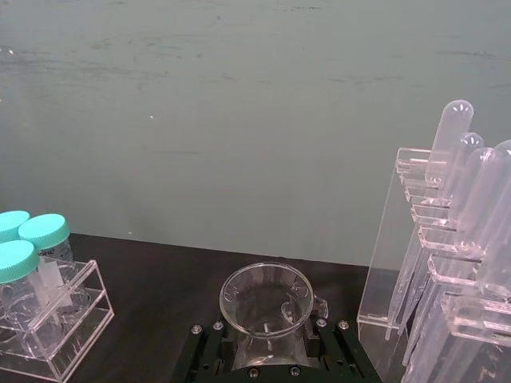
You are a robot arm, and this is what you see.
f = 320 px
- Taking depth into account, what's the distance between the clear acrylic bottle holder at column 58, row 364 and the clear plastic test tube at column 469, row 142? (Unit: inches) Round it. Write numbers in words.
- thirteen inches
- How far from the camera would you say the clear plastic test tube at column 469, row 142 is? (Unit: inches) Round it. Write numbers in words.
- six inches
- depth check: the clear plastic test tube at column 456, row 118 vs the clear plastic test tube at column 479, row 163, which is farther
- the clear plastic test tube at column 456, row 118
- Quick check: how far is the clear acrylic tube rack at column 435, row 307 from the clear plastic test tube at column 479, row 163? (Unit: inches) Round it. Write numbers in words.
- three inches
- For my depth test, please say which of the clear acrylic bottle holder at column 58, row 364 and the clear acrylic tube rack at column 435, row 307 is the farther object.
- the clear acrylic bottle holder
